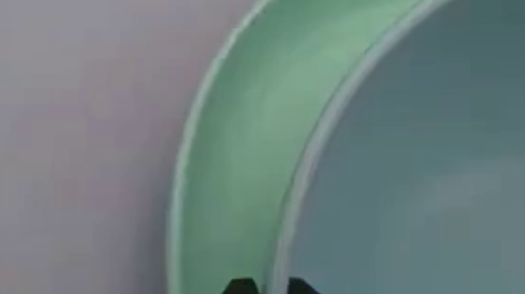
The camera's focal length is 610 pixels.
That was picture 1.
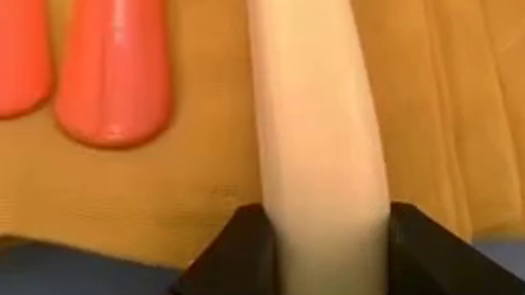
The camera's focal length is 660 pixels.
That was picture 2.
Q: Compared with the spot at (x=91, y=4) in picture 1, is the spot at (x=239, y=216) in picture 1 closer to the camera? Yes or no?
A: Yes
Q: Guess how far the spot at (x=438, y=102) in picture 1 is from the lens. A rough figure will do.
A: About 13 centimeters
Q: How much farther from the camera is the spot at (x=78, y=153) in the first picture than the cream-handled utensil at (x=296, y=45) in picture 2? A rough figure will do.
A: 7 centimeters
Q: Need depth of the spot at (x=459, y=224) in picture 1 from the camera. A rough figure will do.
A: About 14 centimeters
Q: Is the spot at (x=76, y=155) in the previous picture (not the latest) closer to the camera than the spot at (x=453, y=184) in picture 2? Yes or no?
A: No
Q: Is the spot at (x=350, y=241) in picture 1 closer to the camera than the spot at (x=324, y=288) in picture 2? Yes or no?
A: No
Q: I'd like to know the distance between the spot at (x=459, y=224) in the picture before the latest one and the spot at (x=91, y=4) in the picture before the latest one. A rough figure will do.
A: About 13 centimeters
